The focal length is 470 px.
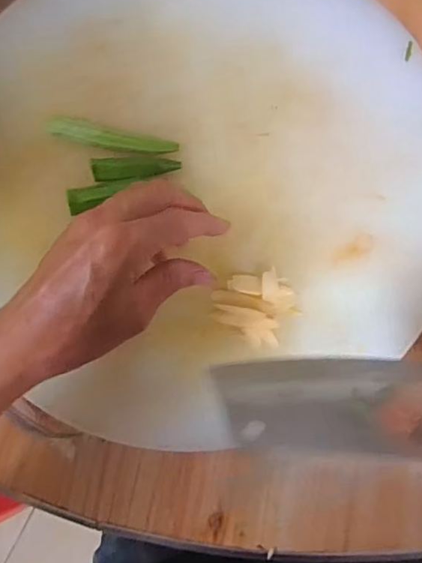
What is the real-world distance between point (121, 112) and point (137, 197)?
0.409 ft

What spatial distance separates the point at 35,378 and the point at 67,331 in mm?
34

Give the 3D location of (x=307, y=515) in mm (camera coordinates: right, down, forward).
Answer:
(71, 170, 364)

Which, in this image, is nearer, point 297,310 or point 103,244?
point 103,244

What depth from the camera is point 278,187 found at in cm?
36.3

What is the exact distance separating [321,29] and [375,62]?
2.04 inches

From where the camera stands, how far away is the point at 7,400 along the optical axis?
0.864ft

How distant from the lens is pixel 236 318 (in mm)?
344

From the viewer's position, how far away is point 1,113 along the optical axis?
36.8 cm

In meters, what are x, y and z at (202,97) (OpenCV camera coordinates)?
(-0.007, -0.151, 0.372)

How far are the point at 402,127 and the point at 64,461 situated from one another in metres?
0.37

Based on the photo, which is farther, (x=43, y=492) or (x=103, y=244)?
(x=43, y=492)

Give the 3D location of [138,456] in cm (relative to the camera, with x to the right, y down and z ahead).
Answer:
(-5.5, 13.1, 36.9)

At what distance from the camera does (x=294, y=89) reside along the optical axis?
370 millimetres

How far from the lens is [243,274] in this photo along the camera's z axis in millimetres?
349

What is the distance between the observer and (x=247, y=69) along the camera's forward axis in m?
0.37

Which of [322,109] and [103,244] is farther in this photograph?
[322,109]

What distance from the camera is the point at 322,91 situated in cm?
36.9

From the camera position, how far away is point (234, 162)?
364 millimetres

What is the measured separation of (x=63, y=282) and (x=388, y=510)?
0.29 m

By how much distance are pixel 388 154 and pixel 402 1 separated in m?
0.16
